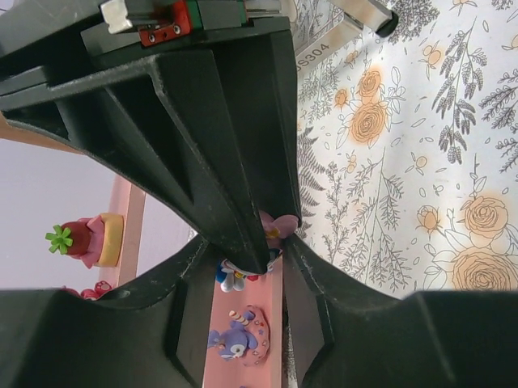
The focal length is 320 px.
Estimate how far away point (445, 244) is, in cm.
23.1
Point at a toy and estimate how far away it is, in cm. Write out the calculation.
Position in the image: (245, 341)
Edge pixels: (223, 357), (264, 318)
Size in the image = sqrt((264 - 223)**2 + (357 - 318)**2) = 57 px
Physical size ~ 5.9 cm
Distance from the camera = focal length * physical size / size in the image = 320 * 5.9 / 57 = 33.1 cm
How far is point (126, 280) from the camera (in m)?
0.285
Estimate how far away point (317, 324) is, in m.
0.067
